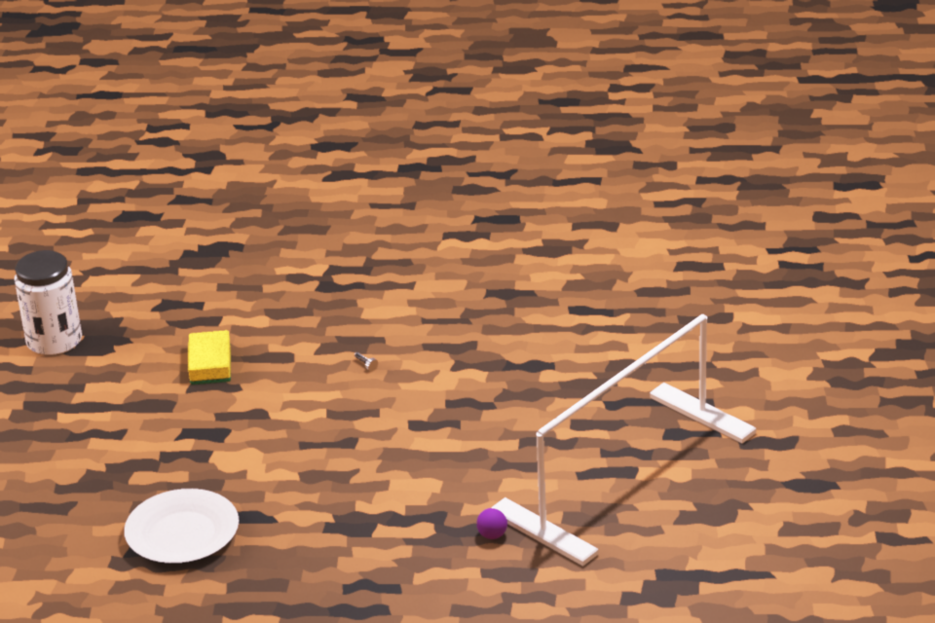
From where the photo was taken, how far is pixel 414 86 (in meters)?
4.117

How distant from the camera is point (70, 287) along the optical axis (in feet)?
11.441

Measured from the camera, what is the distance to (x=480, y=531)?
313.2 cm

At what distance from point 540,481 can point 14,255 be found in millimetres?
1063

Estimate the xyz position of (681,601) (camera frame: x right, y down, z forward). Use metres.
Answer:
(0.265, 0.359, 3.035)

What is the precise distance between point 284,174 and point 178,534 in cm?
89.0

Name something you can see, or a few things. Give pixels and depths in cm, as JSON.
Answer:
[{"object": "jar", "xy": [48, 303], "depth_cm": 346.8}, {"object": "ball", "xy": [492, 523], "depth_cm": 312.3}]

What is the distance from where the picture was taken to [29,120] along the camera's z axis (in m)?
4.082

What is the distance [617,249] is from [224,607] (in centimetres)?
93.8

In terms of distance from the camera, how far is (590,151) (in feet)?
12.858

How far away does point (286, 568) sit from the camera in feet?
10.237

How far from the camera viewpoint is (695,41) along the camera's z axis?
4199mm

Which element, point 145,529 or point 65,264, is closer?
point 145,529

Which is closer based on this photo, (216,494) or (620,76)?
(216,494)

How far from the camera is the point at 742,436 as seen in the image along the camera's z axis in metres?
3.280

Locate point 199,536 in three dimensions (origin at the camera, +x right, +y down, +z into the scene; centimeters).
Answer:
(-34.7, 29.2, 317.2)

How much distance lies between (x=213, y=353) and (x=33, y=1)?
1.229 meters

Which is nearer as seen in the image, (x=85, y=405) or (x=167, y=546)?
(x=167, y=546)
